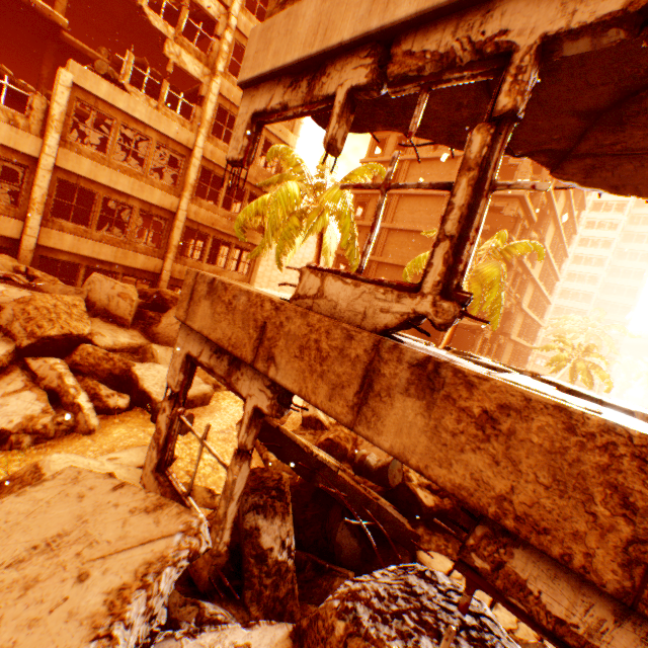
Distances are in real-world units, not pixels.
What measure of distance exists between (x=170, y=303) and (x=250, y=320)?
11.1 meters

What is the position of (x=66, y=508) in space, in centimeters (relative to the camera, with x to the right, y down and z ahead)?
(-209, 150, 263)

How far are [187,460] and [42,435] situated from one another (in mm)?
2793

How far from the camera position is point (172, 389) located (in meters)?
4.21

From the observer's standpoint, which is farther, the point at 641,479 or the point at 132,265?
the point at 132,265

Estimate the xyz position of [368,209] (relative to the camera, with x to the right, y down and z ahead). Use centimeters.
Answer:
(427, -1114, 3141)

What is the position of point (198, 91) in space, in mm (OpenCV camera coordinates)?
(-6278, -11666, 16266)

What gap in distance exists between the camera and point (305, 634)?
247cm

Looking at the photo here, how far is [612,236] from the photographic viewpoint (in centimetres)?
5172

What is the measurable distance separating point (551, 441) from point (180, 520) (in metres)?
2.70

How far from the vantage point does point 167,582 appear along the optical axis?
229 cm

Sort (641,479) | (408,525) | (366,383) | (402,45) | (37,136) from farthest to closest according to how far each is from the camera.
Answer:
(37,136) → (408,525) → (402,45) → (366,383) → (641,479)

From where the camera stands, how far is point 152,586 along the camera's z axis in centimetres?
218

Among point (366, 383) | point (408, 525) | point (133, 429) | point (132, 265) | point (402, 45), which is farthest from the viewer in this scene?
point (132, 265)

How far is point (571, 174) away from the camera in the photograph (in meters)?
4.18

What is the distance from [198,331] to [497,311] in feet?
55.5

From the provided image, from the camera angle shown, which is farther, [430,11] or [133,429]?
[133,429]

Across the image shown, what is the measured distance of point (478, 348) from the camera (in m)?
26.1

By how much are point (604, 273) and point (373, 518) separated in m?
67.1

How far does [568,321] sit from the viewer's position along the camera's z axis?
43375 mm

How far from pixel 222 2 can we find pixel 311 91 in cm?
1711

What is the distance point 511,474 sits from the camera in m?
1.62

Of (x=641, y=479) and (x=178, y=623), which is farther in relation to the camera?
(x=178, y=623)
